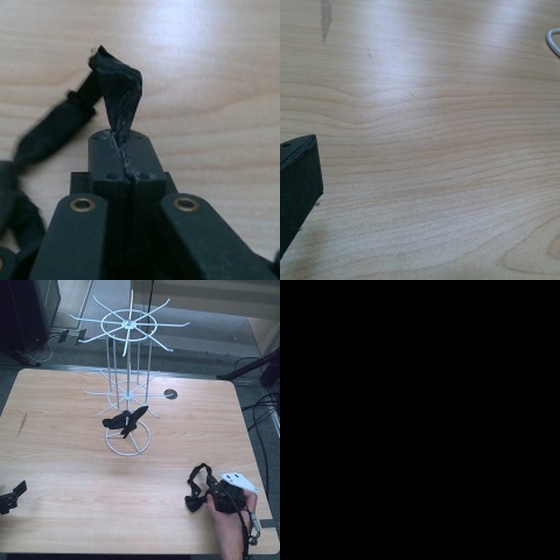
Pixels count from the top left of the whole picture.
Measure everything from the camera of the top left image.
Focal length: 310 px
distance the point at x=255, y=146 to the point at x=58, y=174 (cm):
8.9
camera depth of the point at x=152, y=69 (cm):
17.2
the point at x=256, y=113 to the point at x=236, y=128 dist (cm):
1.5
